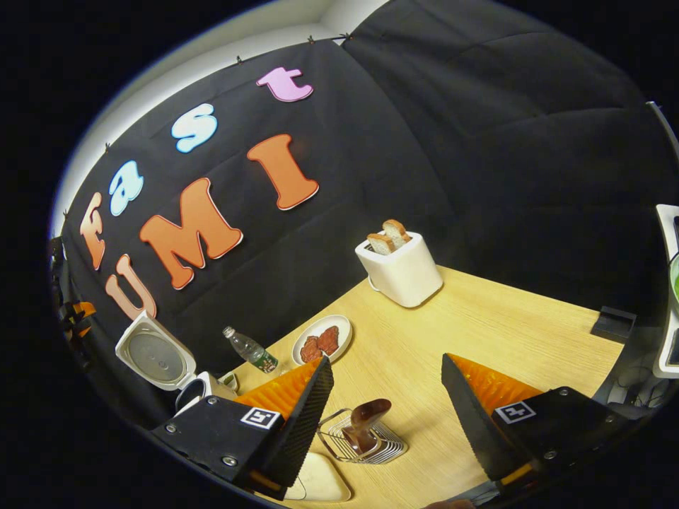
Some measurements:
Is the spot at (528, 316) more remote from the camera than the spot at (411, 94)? nope
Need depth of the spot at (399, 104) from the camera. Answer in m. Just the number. 0.743
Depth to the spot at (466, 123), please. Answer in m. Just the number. 0.564
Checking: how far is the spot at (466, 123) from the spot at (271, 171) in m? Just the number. 0.703
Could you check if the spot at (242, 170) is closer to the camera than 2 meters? yep
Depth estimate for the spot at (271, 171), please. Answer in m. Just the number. 0.741
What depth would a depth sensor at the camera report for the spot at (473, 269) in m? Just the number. 0.965
